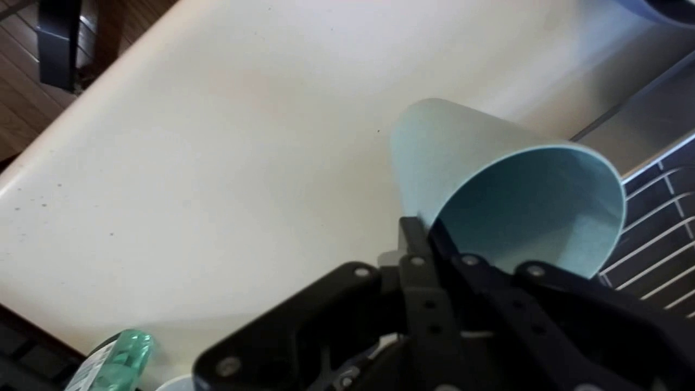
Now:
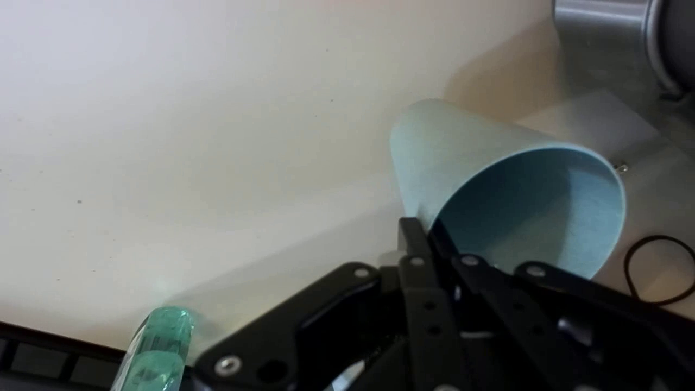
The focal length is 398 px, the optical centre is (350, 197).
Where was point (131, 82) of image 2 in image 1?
[192, 171]
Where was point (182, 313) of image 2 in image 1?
[146, 337]
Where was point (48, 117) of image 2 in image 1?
[123, 174]
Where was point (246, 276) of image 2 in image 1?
[208, 323]
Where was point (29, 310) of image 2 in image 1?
[24, 299]
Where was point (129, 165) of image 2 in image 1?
[162, 221]
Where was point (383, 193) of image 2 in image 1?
hidden
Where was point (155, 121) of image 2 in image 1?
[195, 199]
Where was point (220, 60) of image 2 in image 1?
[257, 177]
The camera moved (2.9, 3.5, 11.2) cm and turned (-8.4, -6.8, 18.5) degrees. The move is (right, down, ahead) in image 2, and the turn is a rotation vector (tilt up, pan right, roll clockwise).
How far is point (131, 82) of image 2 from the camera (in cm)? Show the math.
In image 1: (192, 171)
Lens distortion: small
Without the rotation = (192, 171) rotated by (8.4, 6.8, -18.5) degrees = (233, 158)
Disparity in x = 233 − 131 = 102 px
Pixels from centre = 233 − 350 = -117 px
Depth = (focal length × move right − pixels from centre × move ahead) / disparity = (398 × 2.9 − (-117) × 11.2) / 102 = (1154.2 − (-1310.4)) / 102 = 2464.6 / 102 = 24.2 cm
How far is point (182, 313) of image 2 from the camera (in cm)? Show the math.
In image 1: (146, 337)
Lens distortion: small
Without the rotation = (146, 337) rotated by (8.4, 6.8, -18.5) degrees = (250, 315)
Disparity in x = 250 − 182 = 68 px
Pixels from centre = 250 − 350 = -100 px
Depth = (focal length × move right − pixels from centre × move ahead) / disparity = (398 × 2.9 − (-100) × 11.2) / 68 = (1154.2 − (-1120)) / 68 = 2274.2 / 68 = 33.4 cm
